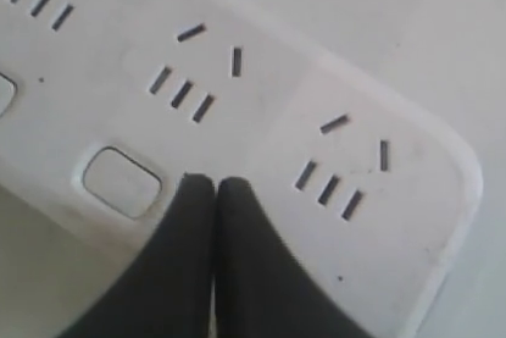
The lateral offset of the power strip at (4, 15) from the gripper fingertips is 2.0 in to the left.
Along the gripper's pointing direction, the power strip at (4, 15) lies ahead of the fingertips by 1.6 in.
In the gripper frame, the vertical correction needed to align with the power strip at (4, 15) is 1.6 in up.
